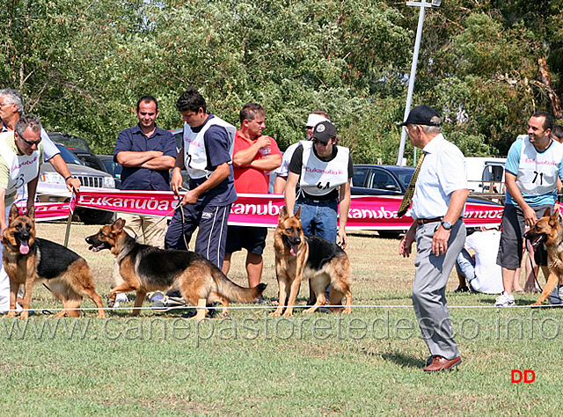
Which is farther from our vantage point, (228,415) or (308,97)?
(308,97)

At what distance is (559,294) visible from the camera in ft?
57.5

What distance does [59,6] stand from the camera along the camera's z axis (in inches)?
1908

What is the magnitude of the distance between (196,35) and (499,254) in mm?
36291

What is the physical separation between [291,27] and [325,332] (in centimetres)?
4504

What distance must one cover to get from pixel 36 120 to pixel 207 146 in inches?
64.6

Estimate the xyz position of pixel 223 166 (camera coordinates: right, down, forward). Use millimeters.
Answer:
(-554, -396, 13820)

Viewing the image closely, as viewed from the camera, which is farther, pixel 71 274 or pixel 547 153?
pixel 547 153

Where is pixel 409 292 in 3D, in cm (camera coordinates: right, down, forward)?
(164, 108, 1876)

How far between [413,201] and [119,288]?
417cm

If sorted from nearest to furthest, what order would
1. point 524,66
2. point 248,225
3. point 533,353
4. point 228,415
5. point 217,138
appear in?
1. point 228,415
2. point 533,353
3. point 217,138
4. point 248,225
5. point 524,66

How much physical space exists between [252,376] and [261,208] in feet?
27.6

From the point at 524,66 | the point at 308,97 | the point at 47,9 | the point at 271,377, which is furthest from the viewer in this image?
the point at 524,66

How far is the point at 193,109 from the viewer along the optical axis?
13812 millimetres

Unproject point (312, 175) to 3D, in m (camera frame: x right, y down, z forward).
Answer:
(0.32, -0.34, 15.17)

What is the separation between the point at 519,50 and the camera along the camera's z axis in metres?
67.9

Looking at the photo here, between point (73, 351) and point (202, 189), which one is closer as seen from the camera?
point (73, 351)

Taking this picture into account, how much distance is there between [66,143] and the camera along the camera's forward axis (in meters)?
44.3

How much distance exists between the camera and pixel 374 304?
54.4 feet

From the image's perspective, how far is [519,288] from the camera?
19435 mm

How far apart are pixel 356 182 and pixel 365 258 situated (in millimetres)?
9320

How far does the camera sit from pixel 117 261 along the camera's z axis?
14194 mm

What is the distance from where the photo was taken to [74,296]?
1393 centimetres
